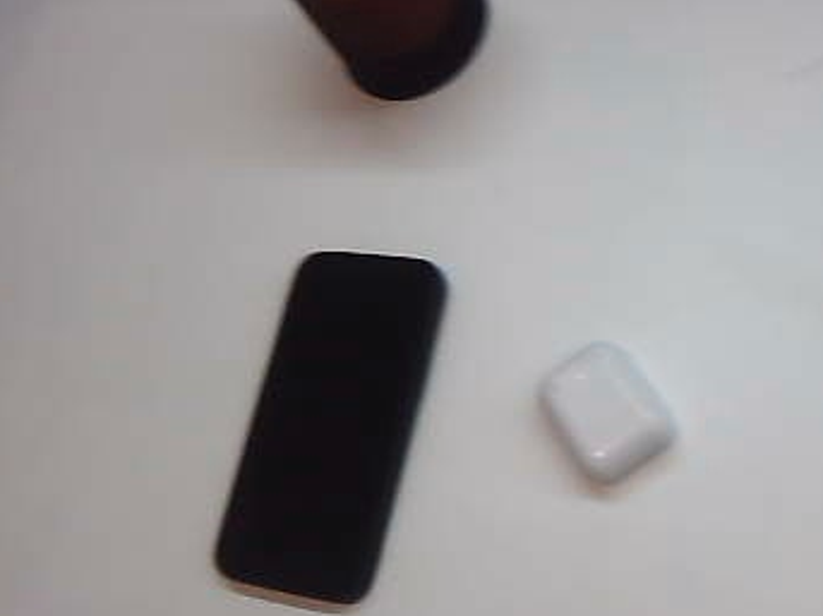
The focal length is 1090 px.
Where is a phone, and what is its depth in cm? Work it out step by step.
Pixel: (313, 494)
Edge pixels: (287, 593), (375, 254)
Apparent size = sqrt((375 - 287)^2 + (593 - 254)^2) = 350 px
Real size: about 16.3 cm
Distance from the camera = focal length * real size / apparent size = 1090 * 16.3 / 350 = 50.8 cm
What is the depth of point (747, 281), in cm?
46.1
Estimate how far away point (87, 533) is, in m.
0.54
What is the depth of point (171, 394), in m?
0.55
